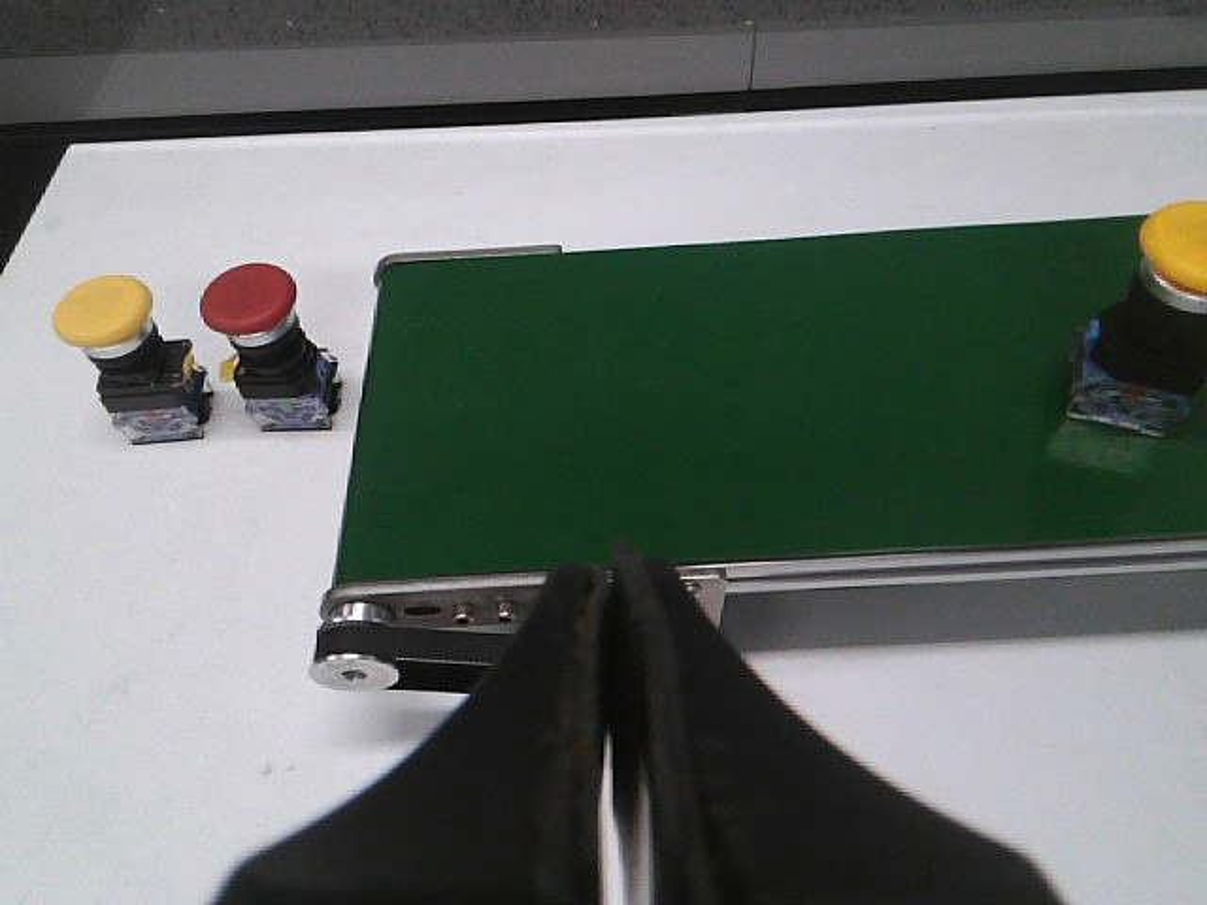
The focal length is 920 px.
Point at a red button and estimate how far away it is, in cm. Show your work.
Position in the image: (249, 300)
Opposite edges: (202, 299), (295, 299)
Span in pixels = 295 - 202 = 93 px
True span ≈ 3.7 cm
Depth = focal length * true span / span in pixels = 920 * 3.7 / 93 = 36.6 cm
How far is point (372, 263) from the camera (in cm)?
49.4
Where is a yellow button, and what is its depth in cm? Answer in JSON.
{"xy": [1175, 230], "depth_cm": 28.6}
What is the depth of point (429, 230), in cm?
50.8
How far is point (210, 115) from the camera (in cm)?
57.0
